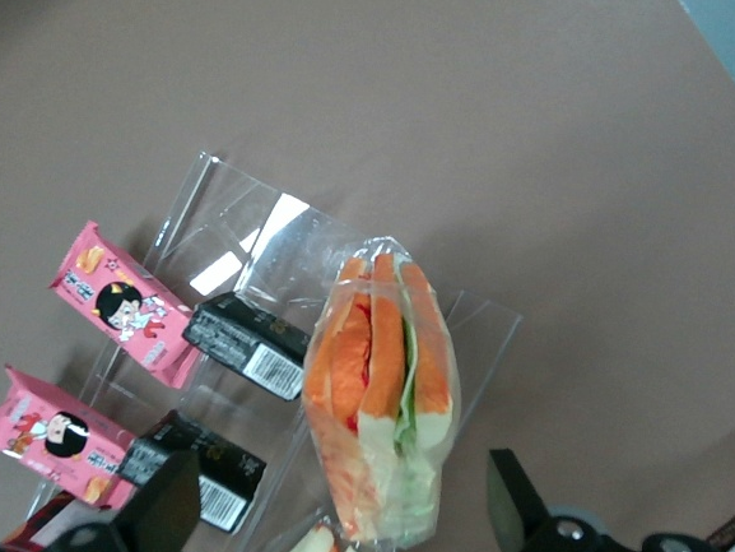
1. Please report the distance between the lens and pixel (436, 269).
40.7 centimeters
2. How far into the scene is pixel (548, 409), counting from the camera?
41.0 centimeters
3. Relative to the camera, is pixel (88, 247) nearer than pixel (180, 112)? (Y/N)
Y
